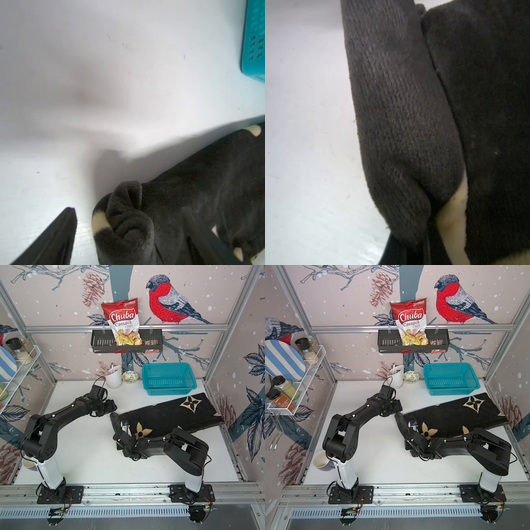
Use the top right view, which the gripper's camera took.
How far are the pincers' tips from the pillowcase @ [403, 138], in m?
Close to 0.051 m.
